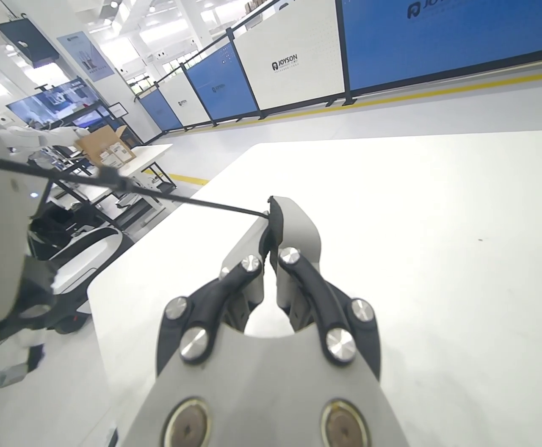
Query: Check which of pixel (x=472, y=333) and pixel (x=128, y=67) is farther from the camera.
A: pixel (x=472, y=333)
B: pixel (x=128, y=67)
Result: B
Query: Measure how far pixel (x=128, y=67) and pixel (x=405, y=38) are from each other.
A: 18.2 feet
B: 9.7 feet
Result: A
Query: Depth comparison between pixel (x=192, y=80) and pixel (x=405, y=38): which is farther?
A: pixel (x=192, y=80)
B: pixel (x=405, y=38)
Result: A
